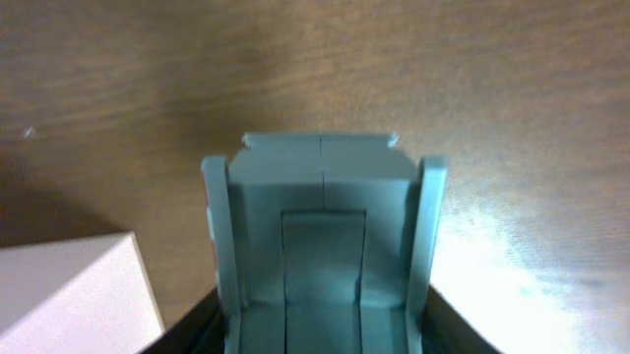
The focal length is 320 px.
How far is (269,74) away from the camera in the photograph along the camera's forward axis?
0.631 ft

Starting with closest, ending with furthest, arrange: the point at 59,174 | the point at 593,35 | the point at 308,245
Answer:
the point at 308,245 < the point at 593,35 < the point at 59,174

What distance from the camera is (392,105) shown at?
0.196m

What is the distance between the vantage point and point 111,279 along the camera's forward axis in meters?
0.192

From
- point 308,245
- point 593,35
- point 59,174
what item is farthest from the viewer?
point 59,174

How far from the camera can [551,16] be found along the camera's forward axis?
0.597 feet

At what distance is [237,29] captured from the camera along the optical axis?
0.610 feet

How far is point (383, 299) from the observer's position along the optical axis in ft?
0.250

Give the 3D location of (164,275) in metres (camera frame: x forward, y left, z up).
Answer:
(0.229, 0.106, -0.072)

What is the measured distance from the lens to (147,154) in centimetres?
20.6

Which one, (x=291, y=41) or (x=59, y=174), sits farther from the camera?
(x=59, y=174)

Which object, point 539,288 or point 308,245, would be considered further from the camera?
point 539,288

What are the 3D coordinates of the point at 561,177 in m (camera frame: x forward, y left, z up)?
(0.207, -0.163, -0.001)

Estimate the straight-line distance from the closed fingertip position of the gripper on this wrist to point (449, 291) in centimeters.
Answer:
17.5

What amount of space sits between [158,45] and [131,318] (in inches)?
6.84

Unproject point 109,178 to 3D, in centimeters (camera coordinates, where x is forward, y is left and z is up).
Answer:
(21.1, 13.5, -0.2)

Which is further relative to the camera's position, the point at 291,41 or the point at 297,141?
the point at 291,41

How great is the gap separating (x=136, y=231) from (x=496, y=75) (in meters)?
0.255

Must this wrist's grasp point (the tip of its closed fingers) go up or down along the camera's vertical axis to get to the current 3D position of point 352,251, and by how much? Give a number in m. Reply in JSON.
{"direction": "up", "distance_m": 0.018}

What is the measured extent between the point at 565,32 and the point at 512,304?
0.184 m

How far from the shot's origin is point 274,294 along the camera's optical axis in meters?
0.076

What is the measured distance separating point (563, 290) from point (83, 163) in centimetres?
34.6

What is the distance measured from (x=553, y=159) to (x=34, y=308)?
0.296 m

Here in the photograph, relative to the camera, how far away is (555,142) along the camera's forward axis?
0.660 feet

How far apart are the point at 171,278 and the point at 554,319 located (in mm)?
284

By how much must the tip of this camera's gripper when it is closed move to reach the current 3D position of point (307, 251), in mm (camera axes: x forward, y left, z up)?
(-23, 1, 18)

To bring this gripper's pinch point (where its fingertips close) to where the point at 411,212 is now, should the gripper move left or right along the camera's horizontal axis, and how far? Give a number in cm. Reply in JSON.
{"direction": "right", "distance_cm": 2.2}
